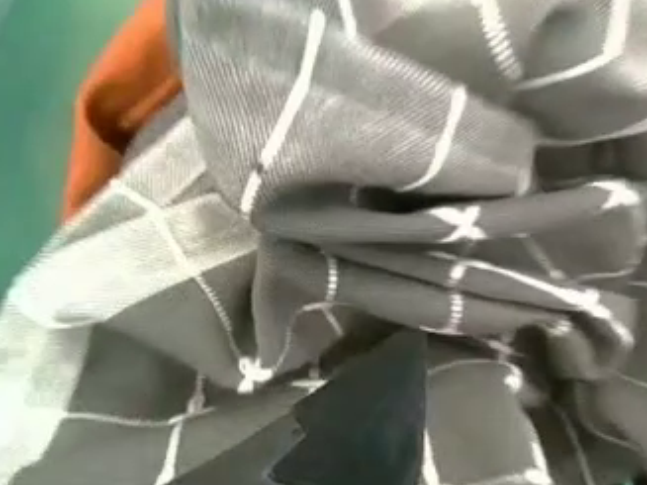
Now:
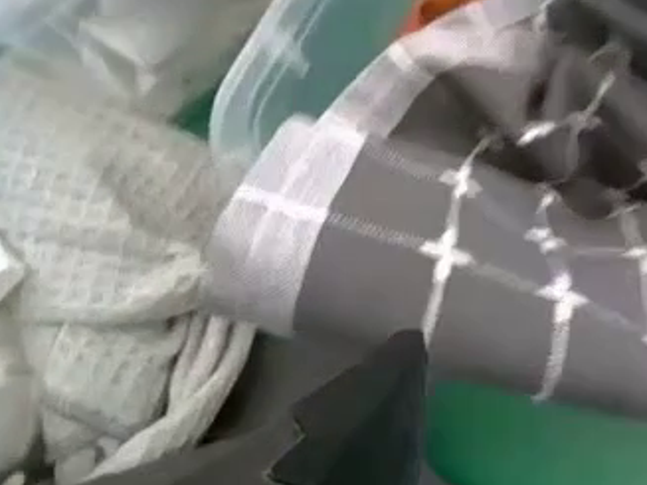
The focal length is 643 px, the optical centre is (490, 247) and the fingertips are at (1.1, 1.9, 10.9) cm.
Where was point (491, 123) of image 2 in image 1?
[192, 378]
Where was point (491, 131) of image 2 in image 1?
[194, 382]
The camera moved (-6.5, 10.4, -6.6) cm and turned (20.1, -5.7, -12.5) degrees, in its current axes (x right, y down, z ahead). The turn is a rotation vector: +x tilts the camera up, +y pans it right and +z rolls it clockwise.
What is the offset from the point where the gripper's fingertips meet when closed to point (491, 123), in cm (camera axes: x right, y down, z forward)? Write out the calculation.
Same point in image 1: (192, 378)
Lens distortion: small
With the camera's turn undone = (192, 378) rotated by (-20.1, 5.7, 12.5) degrees = (187, 557)
Shift in y = 557 − 123 = 434 px
Pixels from centre = 557 − 247 = 310 px
Depth = (focal length × move down − pixels from centre × move ahead) / shift = (643 × 10.4 − 310 × (-6.6)) / 434 = (6687.2 − (-2046)) / 434 = 8733.2 / 434 = 20.1 cm
Right of the camera = (x − centre x) × depth / focal length = (491 − 490) × 20.1 / 643 = 0.0 cm
Down from the camera = (y − centre y) × depth / focal length = (123 − 247) × 20.1 / 643 = -3.9 cm
From the fingertips = (right, down, depth) − fingertips = (0.0, -3.9, 20.1) − (1.1, 1.9, 10.9) = (-1.1, -5.8, 9.2) cm
If I closed now, would that point be between the fingertips? no
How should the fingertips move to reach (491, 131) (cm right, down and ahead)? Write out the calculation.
Same point in image 1: (194, 382)
Lens distortion: small
With the camera's turn undone = (194, 382) rotated by (-20.1, 5.7, 12.5) degrees = (187, 562)
Shift in y = 562 − 131 = 431 px
Pixels from centre = 562 − 247 = 315 px
Depth = (focal length × move down − pixels from centre × move ahead) / shift = (643 × 10.4 − 315 × (-6.6)) / 431 = (6687.2 − (-2079)) / 431 = 8766.2 / 431 = 20.3 cm
Right of the camera = (x − centre x) × depth / focal length = (491 − 490) × 20.3 / 643 = 0.0 cm
Down from the camera = (y − centre y) × depth / focal length = (131 − 247) × 20.3 / 643 = -3.7 cm
From the fingertips = (right, down, depth) − fingertips = (0.0, -3.7, 20.3) − (1.1, 1.9, 10.9) = (-1.1, -5.6, 9.4) cm
If I closed now, would that point be between the fingertips? no
